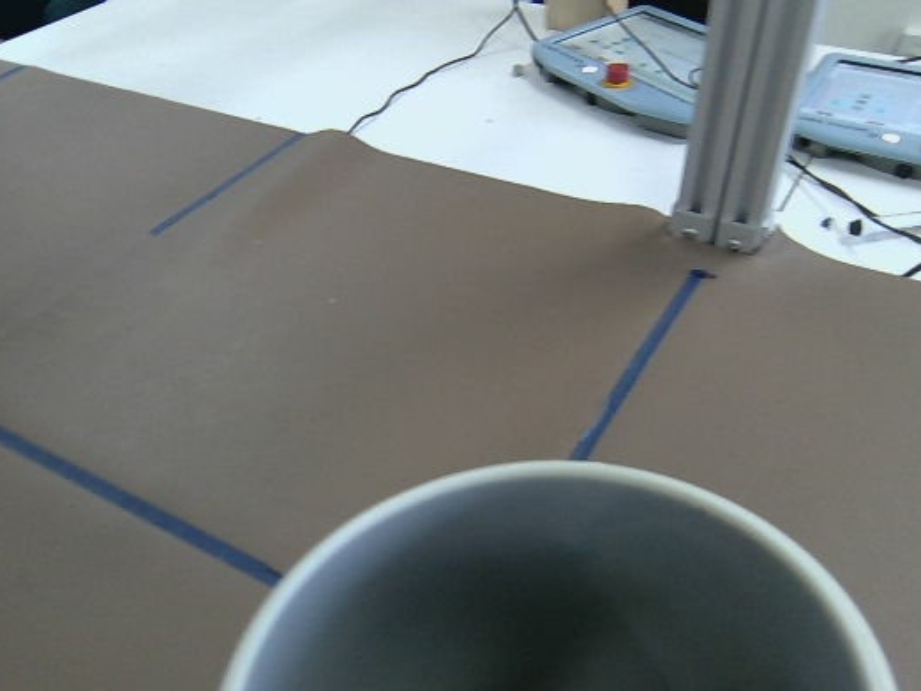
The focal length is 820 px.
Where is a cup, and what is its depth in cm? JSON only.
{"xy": [607, 612], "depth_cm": 16.0}
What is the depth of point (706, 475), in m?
0.443
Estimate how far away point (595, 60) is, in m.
1.018
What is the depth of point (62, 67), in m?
1.173
